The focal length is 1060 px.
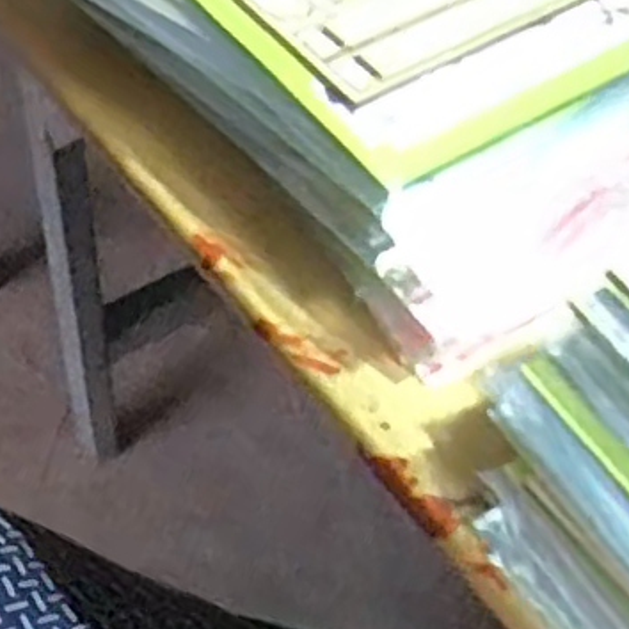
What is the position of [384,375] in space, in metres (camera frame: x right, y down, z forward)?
(0.019, 0.017, 0.297)

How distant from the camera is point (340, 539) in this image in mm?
1082

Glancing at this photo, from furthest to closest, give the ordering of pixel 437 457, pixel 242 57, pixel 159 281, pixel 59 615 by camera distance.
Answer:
pixel 159 281 > pixel 59 615 > pixel 242 57 > pixel 437 457

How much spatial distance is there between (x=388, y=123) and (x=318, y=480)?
0.810m

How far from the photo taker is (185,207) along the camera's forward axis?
33.1 centimetres

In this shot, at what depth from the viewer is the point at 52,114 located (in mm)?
769

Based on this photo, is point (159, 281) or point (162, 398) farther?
point (162, 398)

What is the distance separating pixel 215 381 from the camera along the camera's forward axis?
1086 mm

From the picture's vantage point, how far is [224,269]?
0.318 meters

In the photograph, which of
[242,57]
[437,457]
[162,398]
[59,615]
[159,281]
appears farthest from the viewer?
[162,398]

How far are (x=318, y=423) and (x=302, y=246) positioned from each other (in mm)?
753

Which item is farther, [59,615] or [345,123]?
[59,615]

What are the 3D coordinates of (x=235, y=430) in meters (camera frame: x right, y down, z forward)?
(-0.082, 0.120, 1.096)

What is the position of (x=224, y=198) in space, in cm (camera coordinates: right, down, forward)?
(-2.8, -3.6, 32.7)

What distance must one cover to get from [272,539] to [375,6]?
33.60 inches

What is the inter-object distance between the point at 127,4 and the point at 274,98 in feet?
0.222

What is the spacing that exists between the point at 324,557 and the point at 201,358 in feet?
0.784

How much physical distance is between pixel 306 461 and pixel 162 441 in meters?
0.163

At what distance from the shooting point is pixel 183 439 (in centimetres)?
111.7

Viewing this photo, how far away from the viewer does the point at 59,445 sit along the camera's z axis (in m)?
1.146

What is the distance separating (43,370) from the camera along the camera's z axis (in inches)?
45.18

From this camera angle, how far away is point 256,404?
1076 mm

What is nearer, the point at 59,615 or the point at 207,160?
the point at 207,160
